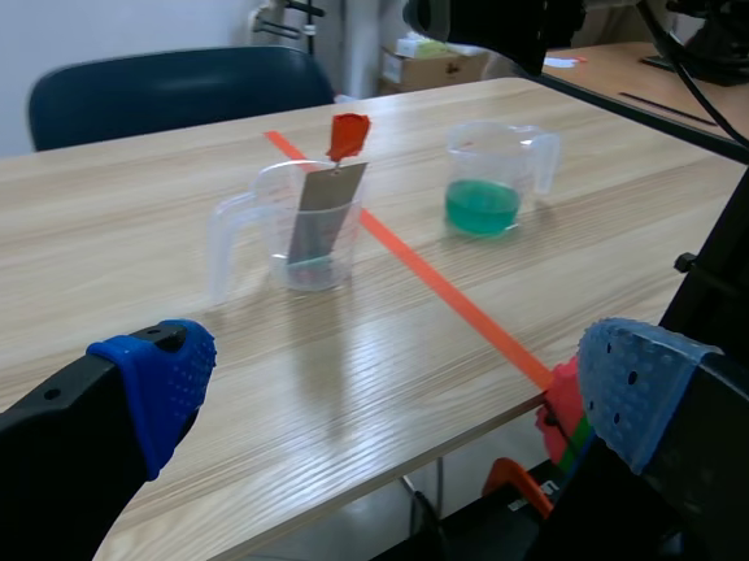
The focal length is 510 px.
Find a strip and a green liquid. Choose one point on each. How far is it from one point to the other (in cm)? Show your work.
Strip: at (451, 295), depth ~ 44.7 cm
Green liquid: at (483, 208), depth ~ 50.2 cm
Gap in the image plane ~ 9.8 cm
Depth gap = 50.2 - 44.7 = 5.5 cm
Straight-line distance = sqrt(gap in the image plane**2 + depth gap**2) = sqrt(9.8**2 + 5.5**2) = 11.2 cm
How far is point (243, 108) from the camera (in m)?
0.782
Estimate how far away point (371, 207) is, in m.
0.558
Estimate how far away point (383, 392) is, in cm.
36.1
